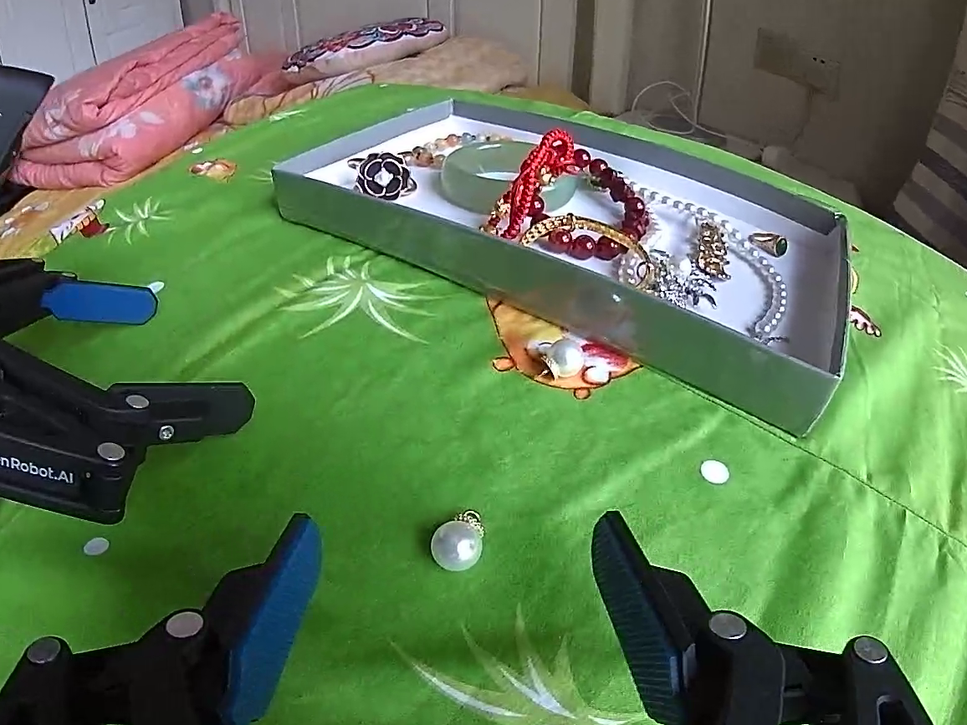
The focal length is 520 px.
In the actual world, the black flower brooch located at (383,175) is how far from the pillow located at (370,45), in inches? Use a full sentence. A straight line from the black flower brooch located at (383,175) to the pillow located at (370,45) would be 32.7in long.
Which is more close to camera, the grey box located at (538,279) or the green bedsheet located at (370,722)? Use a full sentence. Of the grey box located at (538,279) and the green bedsheet located at (370,722), the lower depth value goes to the green bedsheet.
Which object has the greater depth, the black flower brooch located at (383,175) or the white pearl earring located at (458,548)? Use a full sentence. Seen from the camera, of the black flower brooch located at (383,175) and the white pearl earring located at (458,548) the further one is the black flower brooch.
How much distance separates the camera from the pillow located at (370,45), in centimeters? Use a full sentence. Relative to the camera, the pillow located at (370,45) sits at a depth of 84.8cm.
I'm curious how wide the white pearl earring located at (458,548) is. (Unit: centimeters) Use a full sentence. Width-wise, the white pearl earring located at (458,548) comes in at 1.6cm.
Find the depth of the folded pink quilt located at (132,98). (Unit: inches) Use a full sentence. The folded pink quilt located at (132,98) lies at roughly 31.7in from the camera.
